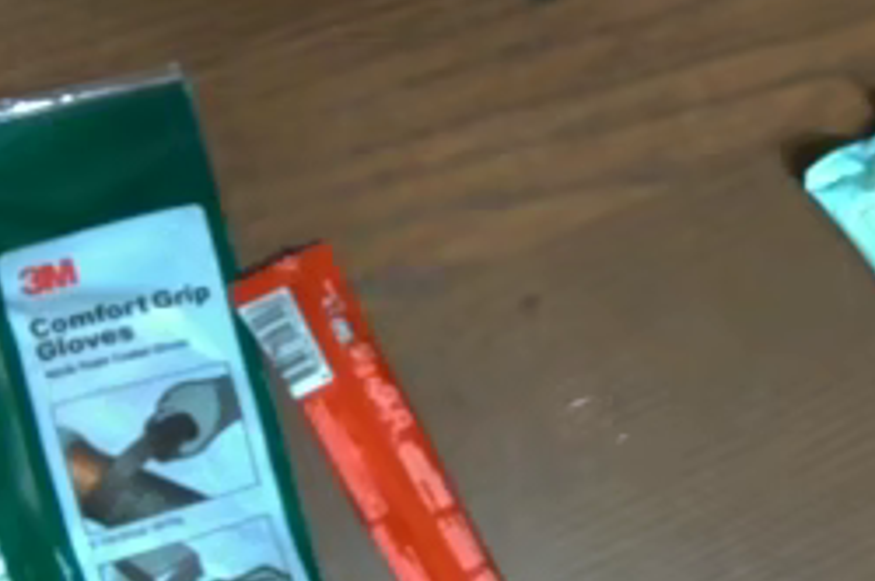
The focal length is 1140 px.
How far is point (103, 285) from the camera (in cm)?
33.3
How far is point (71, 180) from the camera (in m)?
0.338
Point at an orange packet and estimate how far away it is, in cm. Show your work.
Pixel: (295, 302)
Opposite edges: (357, 510), (440, 465)
Apparent size = √((440 − 357)² + (510 − 465)²) = 94 px
Physical size ≈ 2.8 cm
Distance from the camera = focal length × physical size ÷ apparent size = 1140 × 2.8 ÷ 94 = 34.0 cm
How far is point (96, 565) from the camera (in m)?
0.323
